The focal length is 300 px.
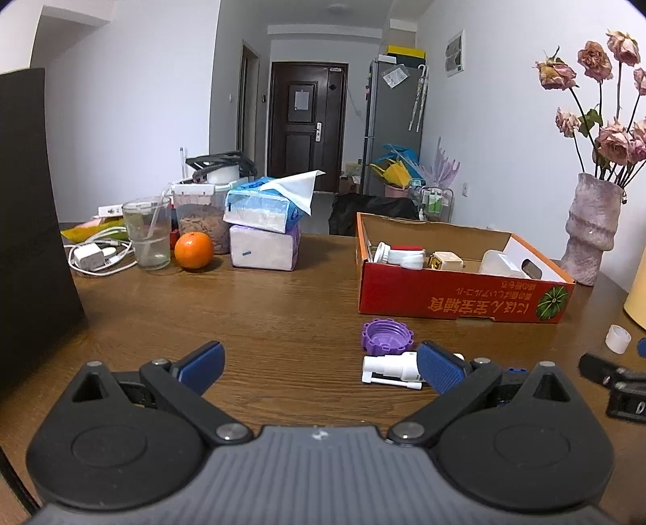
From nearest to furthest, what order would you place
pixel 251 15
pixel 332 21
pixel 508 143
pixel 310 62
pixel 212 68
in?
1. pixel 508 143
2. pixel 212 68
3. pixel 251 15
4. pixel 332 21
5. pixel 310 62

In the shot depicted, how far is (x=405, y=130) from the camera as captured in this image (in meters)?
2.72

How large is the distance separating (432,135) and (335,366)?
8.795ft

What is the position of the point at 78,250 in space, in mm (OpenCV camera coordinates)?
(-432, -34, 409)

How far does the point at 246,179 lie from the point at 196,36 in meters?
2.57

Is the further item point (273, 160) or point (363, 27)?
point (273, 160)

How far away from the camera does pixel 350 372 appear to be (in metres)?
0.28

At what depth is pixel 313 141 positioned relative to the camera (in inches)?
172.76

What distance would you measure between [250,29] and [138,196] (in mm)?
2388

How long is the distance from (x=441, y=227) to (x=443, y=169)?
188.5 cm

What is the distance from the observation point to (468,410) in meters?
0.07

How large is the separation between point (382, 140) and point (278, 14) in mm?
2510

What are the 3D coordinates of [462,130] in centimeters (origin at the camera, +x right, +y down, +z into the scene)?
(97.8, -95.7, 176.8)

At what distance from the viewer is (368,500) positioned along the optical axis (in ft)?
0.13

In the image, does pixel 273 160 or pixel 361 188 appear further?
pixel 273 160

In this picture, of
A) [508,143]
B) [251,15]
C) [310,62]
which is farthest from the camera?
[310,62]

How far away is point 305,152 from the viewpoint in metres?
4.46

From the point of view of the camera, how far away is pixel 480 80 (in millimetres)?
1405

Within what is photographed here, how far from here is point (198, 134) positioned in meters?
2.34

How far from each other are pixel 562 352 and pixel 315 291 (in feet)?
1.17

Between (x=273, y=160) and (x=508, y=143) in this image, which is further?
(x=273, y=160)

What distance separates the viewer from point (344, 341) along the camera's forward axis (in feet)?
1.05

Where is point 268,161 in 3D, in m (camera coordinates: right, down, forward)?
(-0.841, -1.695, 4.519)
